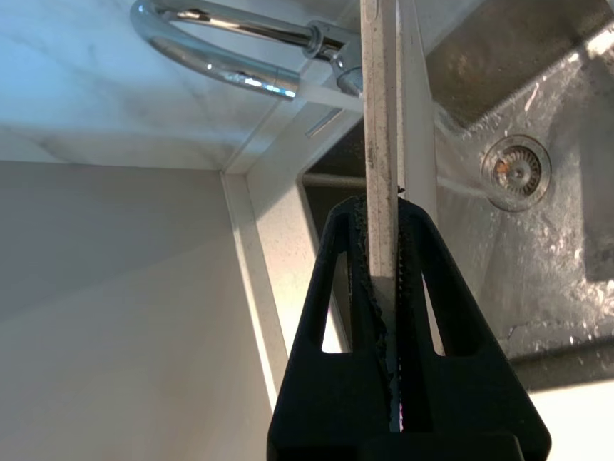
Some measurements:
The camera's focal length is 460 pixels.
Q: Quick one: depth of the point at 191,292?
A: 798 millimeters
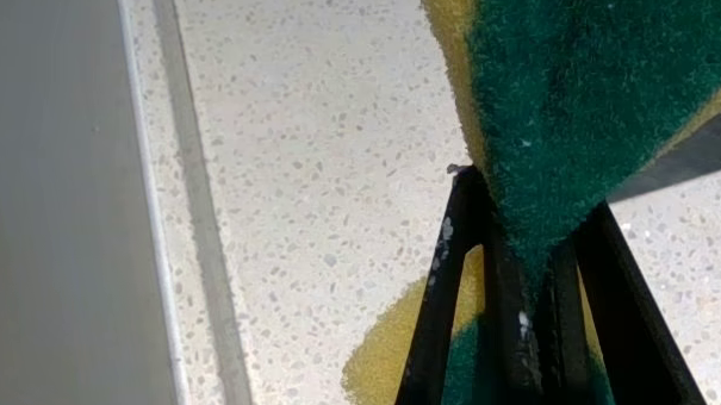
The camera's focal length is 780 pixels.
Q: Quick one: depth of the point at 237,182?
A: 369 millimeters
